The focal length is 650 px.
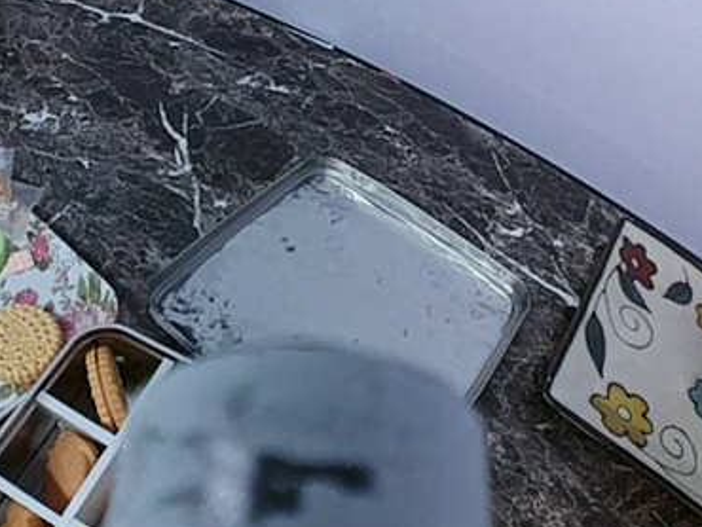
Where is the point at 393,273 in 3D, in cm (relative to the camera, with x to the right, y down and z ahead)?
(2.8, 0.7, 42.2)

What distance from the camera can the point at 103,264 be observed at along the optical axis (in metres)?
0.37

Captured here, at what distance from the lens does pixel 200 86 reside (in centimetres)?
49.7

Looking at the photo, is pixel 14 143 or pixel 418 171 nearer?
pixel 14 143

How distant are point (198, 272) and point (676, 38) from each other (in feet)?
1.31

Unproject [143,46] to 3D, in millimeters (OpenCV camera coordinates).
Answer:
(-174, -187, 515)

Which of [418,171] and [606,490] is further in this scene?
[418,171]

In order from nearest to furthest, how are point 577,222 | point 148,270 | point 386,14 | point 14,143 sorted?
point 148,270 → point 14,143 → point 577,222 → point 386,14

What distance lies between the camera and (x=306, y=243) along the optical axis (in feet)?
1.37

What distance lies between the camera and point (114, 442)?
0.26 m

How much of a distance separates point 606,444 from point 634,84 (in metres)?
0.30

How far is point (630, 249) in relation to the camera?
1.574ft

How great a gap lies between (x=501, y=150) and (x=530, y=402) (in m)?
0.24

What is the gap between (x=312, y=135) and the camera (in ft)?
1.60

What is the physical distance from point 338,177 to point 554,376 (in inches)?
8.02

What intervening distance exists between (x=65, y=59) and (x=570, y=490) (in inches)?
19.35

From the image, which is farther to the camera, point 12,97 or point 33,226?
point 12,97

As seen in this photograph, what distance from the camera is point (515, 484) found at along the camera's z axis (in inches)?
13.71

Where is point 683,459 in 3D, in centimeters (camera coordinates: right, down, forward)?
(22.0, 12.5, 37.5)

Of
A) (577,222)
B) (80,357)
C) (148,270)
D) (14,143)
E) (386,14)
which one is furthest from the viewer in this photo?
(386,14)

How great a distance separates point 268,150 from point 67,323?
200 mm

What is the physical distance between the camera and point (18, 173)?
0.40 meters

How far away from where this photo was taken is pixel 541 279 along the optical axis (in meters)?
0.46
